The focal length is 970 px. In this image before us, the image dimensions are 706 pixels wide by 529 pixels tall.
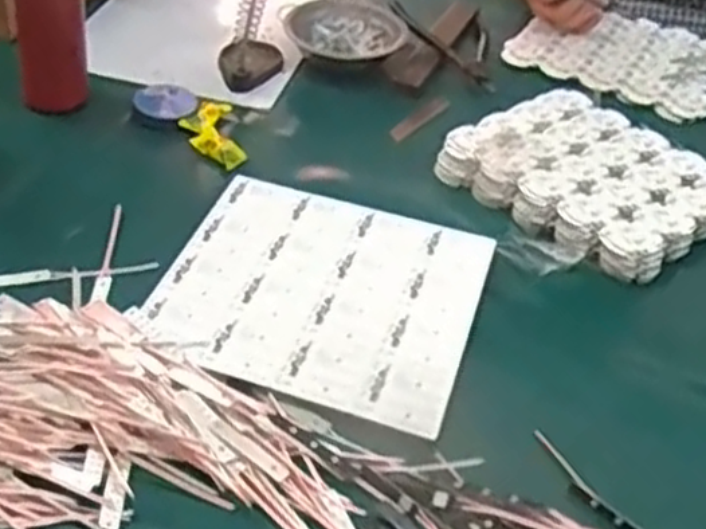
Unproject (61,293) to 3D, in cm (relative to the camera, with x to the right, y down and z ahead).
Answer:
(-22.2, 2.2, 71.4)

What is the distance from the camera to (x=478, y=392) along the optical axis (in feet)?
2.224

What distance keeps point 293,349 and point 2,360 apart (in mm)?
201

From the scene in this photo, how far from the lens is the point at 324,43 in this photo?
3.368 feet

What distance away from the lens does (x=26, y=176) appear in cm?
81.8

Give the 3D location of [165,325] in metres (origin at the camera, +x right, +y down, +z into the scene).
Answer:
(-0.136, 0.044, 0.688)

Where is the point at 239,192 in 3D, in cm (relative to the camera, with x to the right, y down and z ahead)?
(-9.9, -6.2, 83.0)

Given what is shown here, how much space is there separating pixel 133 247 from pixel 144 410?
0.607ft

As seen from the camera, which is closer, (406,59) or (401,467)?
(401,467)

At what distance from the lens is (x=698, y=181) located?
2.869 feet

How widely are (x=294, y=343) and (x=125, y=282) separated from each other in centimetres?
14.8

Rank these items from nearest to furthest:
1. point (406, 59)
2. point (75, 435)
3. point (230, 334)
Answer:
point (75, 435), point (230, 334), point (406, 59)

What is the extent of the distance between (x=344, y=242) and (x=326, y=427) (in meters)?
0.183

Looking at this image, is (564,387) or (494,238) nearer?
(564,387)

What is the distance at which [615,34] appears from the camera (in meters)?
1.102

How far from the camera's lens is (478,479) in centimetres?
62.1

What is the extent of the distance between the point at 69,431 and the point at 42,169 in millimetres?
311

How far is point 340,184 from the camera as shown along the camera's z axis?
2.817ft

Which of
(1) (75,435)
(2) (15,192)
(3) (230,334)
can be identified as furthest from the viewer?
(2) (15,192)

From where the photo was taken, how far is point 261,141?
0.924 metres

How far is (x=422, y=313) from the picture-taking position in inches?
28.80

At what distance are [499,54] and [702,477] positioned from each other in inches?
21.09
